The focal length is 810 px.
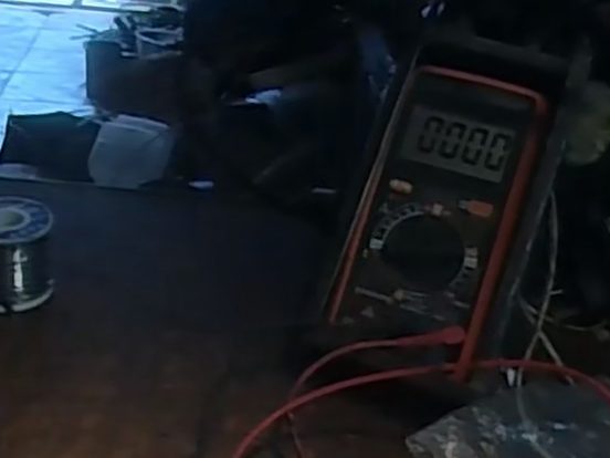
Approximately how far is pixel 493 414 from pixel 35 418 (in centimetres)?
23.4

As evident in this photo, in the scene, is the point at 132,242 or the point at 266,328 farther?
the point at 132,242

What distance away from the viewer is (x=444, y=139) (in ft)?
1.57

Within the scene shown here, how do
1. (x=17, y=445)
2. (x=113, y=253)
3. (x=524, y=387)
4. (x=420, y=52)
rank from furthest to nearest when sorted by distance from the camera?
(x=113, y=253), (x=420, y=52), (x=524, y=387), (x=17, y=445)

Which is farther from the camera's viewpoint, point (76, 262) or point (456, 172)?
point (76, 262)

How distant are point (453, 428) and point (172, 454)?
0.458 feet

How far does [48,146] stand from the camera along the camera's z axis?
226.3 cm

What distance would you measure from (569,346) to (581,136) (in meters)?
0.14

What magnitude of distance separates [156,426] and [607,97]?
354 millimetres

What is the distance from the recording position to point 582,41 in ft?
2.02

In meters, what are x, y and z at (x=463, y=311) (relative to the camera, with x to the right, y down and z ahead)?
(0.088, 0.046, 0.452)

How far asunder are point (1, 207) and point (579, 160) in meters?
0.38

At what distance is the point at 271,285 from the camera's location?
521 millimetres

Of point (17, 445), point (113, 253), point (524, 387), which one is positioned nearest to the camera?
point (17, 445)

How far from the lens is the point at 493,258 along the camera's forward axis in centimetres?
45.8

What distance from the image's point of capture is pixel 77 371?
447mm

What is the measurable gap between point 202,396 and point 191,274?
0.11 m

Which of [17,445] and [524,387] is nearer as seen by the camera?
[17,445]

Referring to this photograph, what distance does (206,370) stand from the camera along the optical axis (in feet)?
1.51

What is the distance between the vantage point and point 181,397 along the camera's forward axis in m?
0.44

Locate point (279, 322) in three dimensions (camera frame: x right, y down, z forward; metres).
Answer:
(-0.016, 0.057, 0.496)

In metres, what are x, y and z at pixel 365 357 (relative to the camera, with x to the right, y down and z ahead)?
(0.033, 0.070, 0.442)

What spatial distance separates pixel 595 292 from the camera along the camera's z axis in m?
0.56
